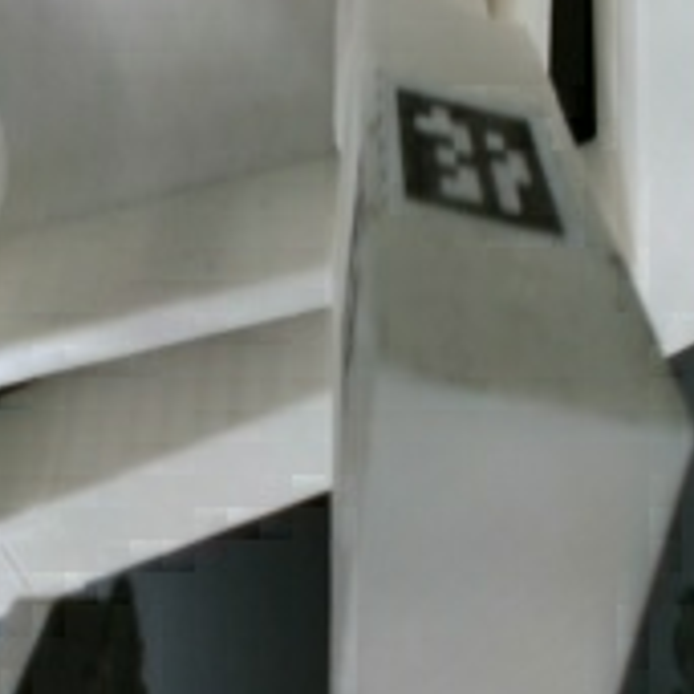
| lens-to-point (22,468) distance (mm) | 183 |
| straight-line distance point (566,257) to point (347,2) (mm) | 74 |
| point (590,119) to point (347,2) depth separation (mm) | 30 |
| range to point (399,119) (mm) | 86 |
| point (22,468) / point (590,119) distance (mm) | 163 |
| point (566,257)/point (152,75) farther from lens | point (152,75) |
